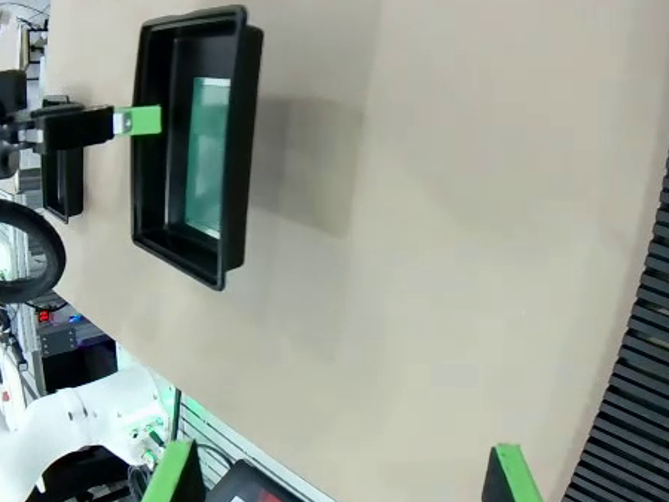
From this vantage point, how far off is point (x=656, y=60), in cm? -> 22.5 centimeters
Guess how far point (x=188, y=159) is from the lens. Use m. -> 0.423 meters
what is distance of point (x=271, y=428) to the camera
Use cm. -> 47.7 centimeters
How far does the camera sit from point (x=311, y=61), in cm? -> 38.7 centimeters
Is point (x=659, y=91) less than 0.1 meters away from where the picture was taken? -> no
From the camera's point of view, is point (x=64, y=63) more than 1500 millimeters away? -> no
